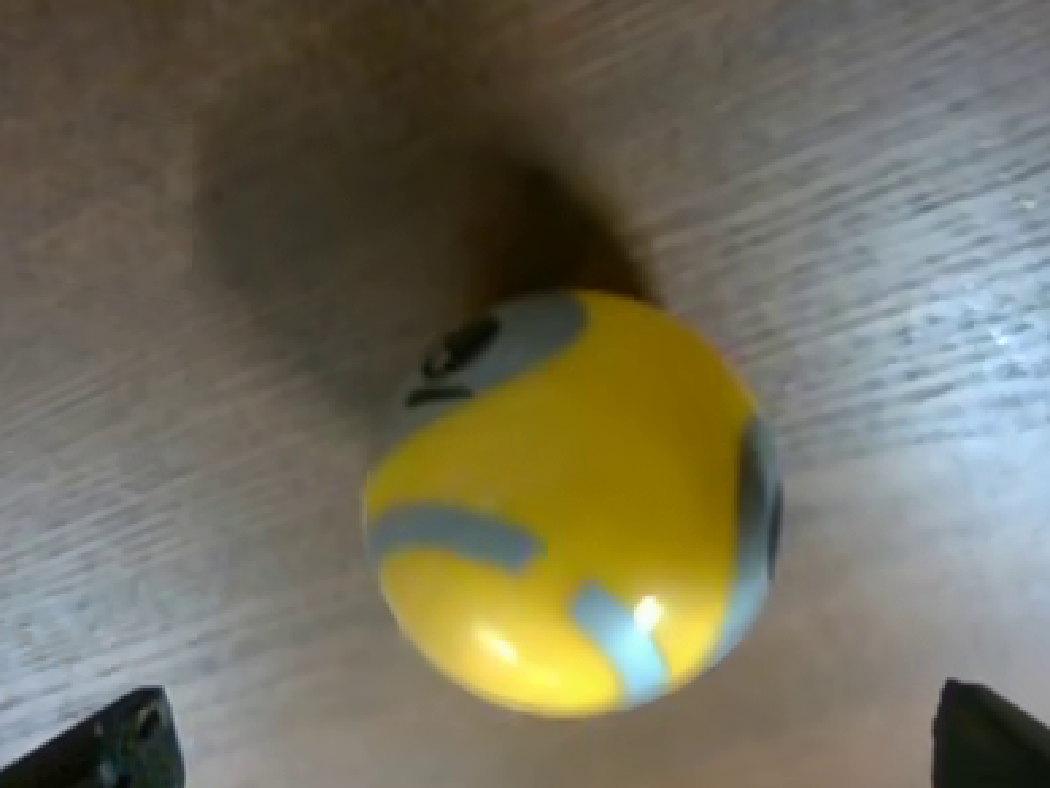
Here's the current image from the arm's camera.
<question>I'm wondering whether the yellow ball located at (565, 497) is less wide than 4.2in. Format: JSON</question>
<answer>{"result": true}</answer>
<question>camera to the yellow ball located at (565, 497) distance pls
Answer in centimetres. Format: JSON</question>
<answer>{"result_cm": 9.9}</answer>
